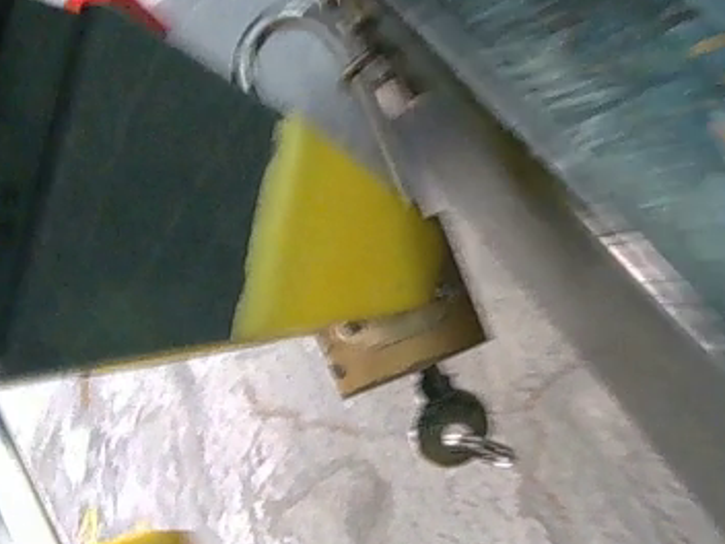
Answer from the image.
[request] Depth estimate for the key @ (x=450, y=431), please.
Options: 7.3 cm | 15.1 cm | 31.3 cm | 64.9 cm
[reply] 15.1 cm
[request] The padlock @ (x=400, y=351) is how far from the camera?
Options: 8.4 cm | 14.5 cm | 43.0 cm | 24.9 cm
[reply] 14.5 cm
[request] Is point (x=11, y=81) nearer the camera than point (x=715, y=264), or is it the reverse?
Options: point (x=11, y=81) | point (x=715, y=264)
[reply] point (x=715, y=264)
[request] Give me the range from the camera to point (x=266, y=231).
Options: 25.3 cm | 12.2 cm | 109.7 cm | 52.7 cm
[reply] 12.2 cm
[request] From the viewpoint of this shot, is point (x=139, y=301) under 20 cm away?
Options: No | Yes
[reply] Yes
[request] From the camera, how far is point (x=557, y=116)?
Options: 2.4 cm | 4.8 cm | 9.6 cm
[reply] 9.6 cm
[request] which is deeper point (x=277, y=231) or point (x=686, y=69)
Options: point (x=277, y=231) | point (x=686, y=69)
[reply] point (x=277, y=231)
